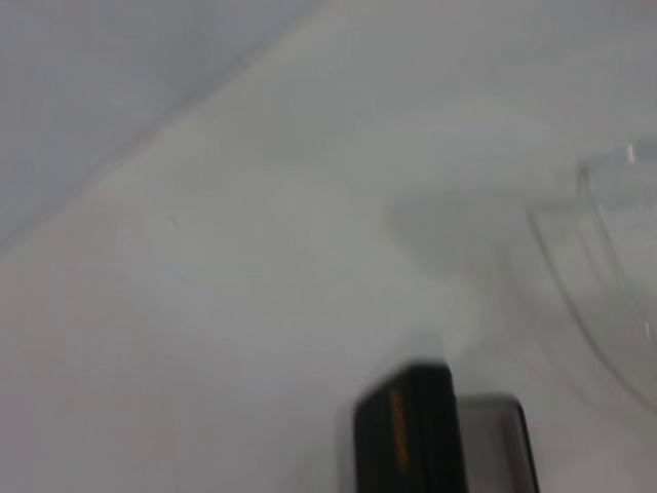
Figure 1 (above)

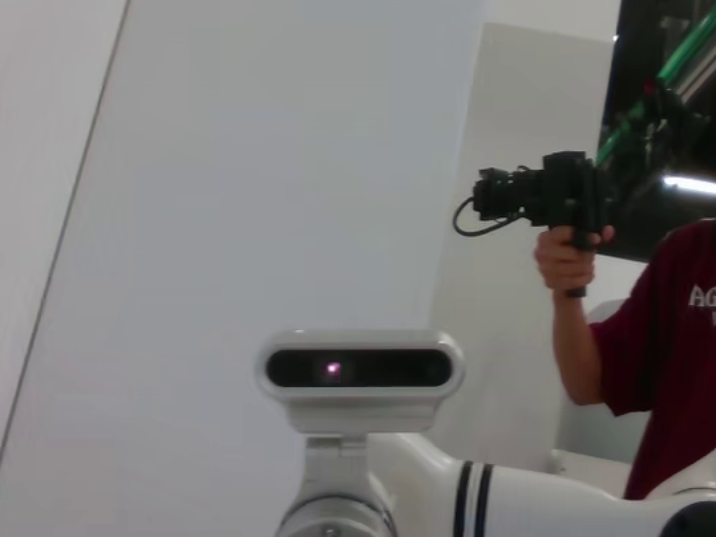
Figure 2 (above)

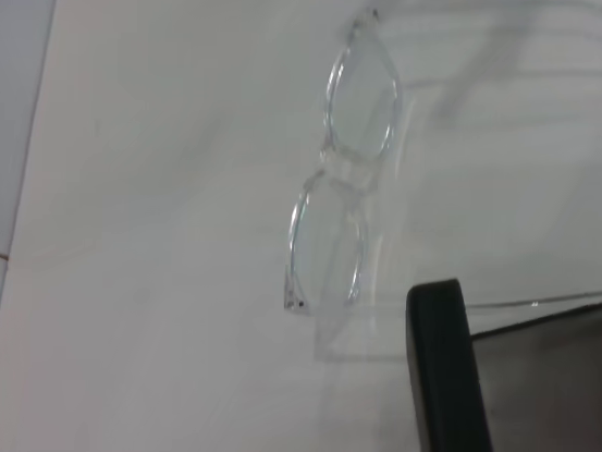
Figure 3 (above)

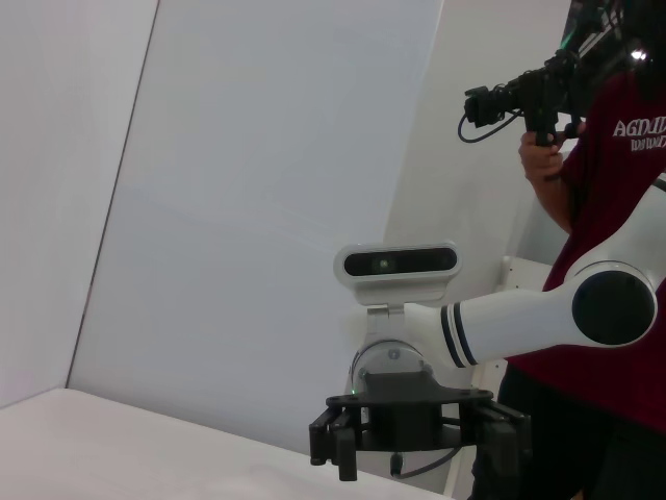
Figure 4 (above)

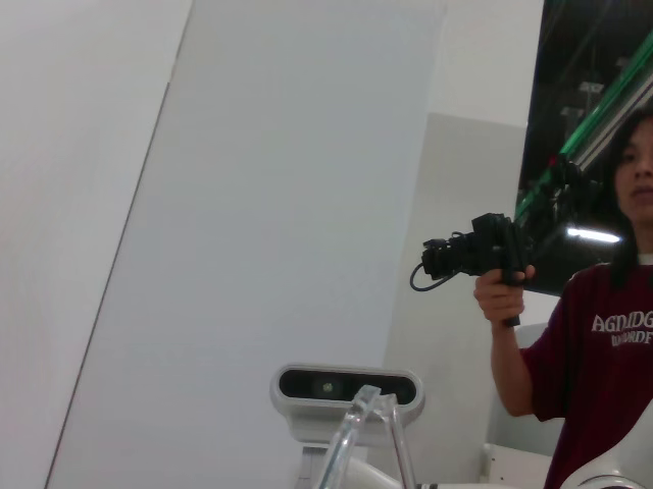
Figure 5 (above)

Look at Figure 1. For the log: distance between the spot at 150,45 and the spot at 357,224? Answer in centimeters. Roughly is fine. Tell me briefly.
Around 16 centimetres, point to point.
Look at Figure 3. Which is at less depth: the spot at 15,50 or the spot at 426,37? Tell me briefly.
Closer: the spot at 426,37
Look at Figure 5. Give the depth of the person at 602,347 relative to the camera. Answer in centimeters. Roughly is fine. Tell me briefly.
Depth: 103 centimetres.
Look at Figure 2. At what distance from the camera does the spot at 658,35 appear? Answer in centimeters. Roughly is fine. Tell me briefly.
I'd say 511 centimetres.
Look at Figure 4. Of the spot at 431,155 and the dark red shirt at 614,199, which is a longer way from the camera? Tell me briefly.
The spot at 431,155 sits farther back.
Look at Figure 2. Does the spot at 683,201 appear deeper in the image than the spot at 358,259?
yep
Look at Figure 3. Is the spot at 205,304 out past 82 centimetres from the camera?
nope
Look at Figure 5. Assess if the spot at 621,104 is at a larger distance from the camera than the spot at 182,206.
yep
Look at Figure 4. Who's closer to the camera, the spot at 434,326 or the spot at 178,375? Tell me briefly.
Should be the spot at 434,326.
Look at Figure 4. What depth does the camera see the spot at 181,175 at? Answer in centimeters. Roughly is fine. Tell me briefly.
Close to 93 centimetres.
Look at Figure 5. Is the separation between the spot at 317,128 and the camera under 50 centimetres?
nope
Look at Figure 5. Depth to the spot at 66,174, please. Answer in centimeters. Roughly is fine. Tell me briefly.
Its depth is about 72 centimetres.
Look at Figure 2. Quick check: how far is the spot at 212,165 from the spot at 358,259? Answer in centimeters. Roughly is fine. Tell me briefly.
19 centimetres
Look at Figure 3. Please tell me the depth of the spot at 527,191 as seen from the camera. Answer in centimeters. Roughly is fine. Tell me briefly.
The spot at 527,191 sits about 29 centimetres away.
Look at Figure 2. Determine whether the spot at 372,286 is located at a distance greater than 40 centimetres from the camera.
yep
